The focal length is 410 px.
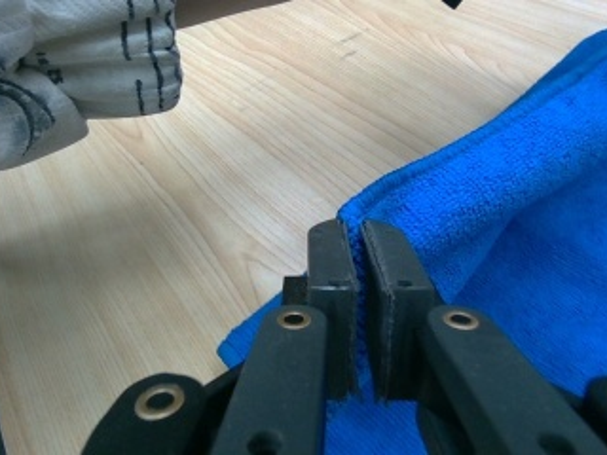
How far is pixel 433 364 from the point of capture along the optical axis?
6.4 centimetres

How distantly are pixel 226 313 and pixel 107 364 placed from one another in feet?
0.19

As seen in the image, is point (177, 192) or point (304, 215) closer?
point (304, 215)

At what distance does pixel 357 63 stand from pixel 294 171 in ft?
0.41

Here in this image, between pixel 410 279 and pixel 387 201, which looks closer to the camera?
pixel 410 279

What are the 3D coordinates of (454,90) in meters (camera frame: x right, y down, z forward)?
(0.106, -0.096, 0.285)

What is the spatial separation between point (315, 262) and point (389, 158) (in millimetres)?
178

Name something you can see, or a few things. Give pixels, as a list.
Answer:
- towel (560, 181)

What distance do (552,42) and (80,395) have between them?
38.0 cm

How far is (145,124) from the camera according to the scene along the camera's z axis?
0.31 m

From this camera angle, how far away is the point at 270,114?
29.5 cm

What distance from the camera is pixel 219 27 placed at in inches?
15.47

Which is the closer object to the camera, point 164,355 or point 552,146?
point 552,146

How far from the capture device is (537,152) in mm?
152

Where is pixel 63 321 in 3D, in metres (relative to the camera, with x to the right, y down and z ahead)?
(-0.122, 0.048, 0.212)

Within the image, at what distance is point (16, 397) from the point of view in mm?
190

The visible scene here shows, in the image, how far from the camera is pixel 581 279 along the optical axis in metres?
0.18

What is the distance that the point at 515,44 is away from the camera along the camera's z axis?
31.1cm
